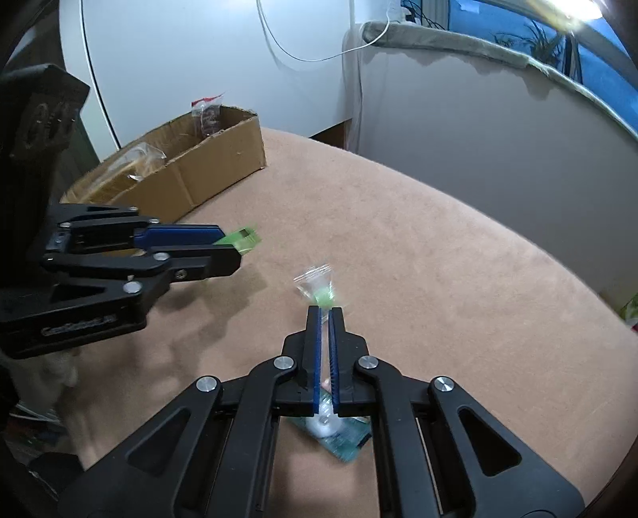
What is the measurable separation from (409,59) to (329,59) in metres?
0.206

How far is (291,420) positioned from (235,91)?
505 mm

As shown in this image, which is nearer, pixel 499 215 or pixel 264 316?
pixel 264 316

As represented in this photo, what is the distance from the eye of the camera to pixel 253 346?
13.8 centimetres

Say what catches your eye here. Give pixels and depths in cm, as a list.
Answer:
- teal packet (339, 432): 10.0 cm

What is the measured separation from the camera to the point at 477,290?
150 mm

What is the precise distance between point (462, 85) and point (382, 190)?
0.460 metres

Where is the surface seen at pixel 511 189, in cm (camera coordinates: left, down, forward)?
(-48.2, -15.6, 46.7)

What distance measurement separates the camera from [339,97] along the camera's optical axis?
1.965ft

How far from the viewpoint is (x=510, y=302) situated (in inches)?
5.49

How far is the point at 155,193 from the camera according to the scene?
17.8 centimetres

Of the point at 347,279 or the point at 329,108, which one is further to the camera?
the point at 329,108

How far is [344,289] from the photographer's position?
16.0 cm

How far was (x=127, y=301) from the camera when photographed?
68 mm

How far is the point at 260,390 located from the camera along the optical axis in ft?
0.215

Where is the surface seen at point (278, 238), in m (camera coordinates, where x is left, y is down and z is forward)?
(0.034, -0.010, 0.193)

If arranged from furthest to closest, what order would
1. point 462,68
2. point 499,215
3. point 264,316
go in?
point 499,215 → point 462,68 → point 264,316

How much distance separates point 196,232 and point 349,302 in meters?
0.107
